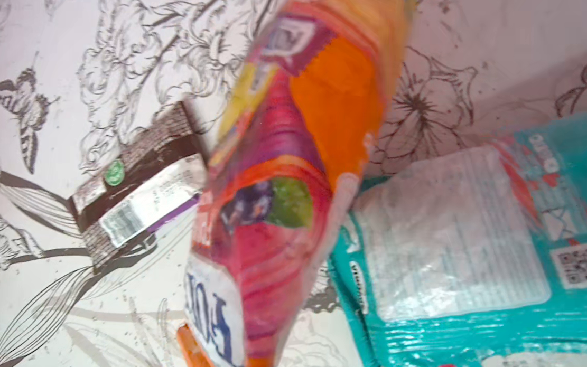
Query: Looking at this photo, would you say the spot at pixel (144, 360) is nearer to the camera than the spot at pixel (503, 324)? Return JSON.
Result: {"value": false}
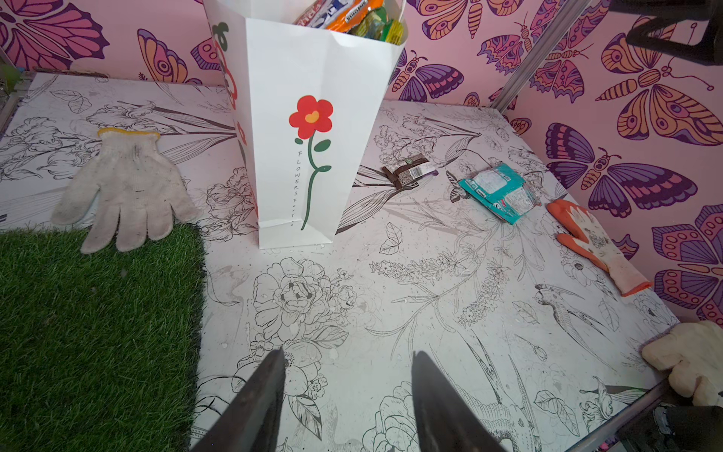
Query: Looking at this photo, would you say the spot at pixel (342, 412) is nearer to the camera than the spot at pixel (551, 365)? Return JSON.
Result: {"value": true}
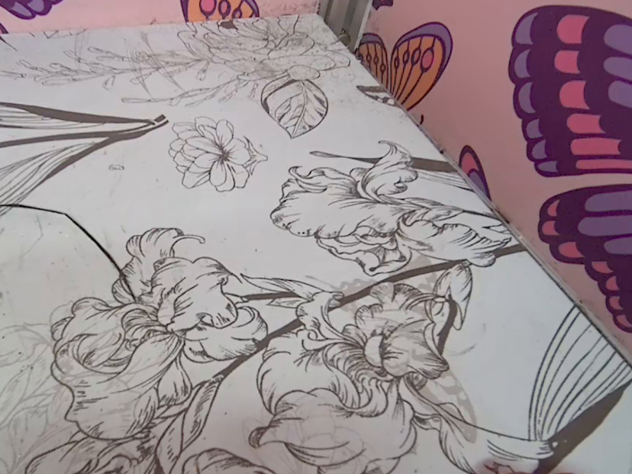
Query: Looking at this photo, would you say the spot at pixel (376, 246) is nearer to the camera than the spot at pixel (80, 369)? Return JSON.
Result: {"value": false}
